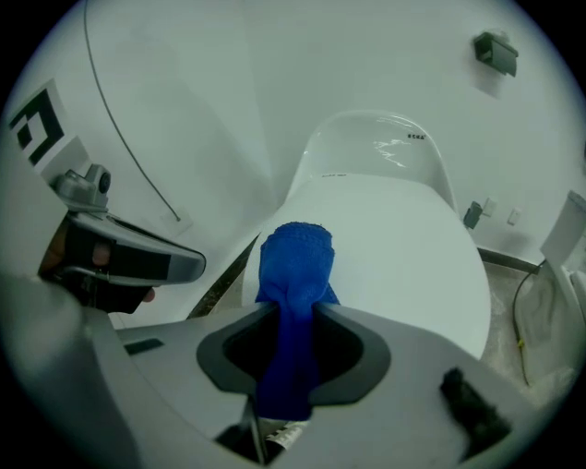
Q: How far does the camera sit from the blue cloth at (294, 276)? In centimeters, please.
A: 10.0 cm
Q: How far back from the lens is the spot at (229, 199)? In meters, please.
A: 0.609 m
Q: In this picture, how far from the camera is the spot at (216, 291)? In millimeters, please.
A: 601 mm
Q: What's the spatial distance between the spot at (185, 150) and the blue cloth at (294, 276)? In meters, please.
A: 0.578 m
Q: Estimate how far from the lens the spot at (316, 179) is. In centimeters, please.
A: 33.7 cm
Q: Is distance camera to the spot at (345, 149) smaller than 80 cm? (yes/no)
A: yes
